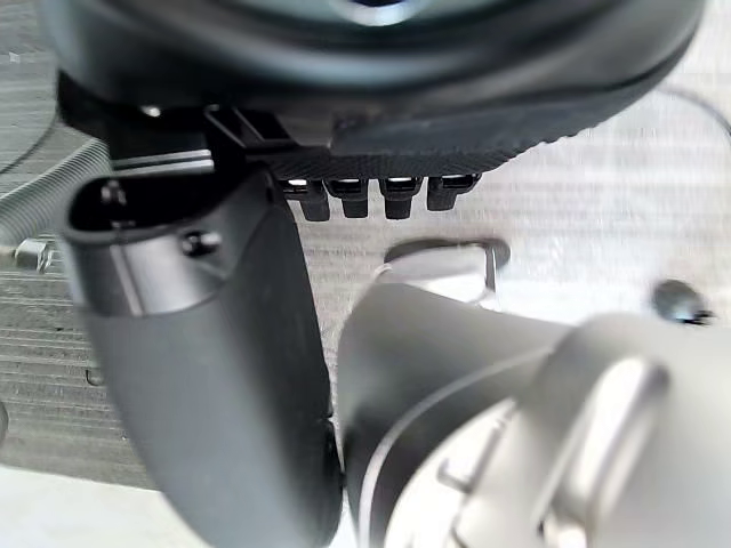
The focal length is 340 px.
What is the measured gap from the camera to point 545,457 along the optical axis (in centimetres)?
7.3

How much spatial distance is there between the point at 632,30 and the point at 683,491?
96mm

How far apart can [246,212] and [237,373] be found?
0.024 m

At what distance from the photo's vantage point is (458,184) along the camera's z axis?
0.115 m

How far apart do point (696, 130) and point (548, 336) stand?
2.428 ft

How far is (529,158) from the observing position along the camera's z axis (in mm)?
593

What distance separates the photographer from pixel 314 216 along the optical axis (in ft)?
0.457

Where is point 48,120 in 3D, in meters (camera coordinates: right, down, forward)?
(-0.612, -0.302, 0.650)

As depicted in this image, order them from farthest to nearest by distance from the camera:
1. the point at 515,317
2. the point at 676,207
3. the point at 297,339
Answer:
the point at 676,207, the point at 515,317, the point at 297,339

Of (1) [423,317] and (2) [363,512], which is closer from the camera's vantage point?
(2) [363,512]

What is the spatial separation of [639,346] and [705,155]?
0.736 m

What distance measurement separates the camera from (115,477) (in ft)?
2.304

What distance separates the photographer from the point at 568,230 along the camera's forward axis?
599mm

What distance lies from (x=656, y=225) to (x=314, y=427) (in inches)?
28.58

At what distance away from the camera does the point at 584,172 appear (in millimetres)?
588

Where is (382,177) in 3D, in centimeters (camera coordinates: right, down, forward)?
(0.3, -2.9, 9.8)

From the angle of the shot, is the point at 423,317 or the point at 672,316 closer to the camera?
the point at 423,317

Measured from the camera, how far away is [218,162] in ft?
0.176

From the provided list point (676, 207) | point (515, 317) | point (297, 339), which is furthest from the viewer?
point (676, 207)

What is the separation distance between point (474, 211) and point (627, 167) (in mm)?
259

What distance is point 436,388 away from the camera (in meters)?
0.077

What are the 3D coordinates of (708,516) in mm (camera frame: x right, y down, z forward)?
(77, 54, 76)
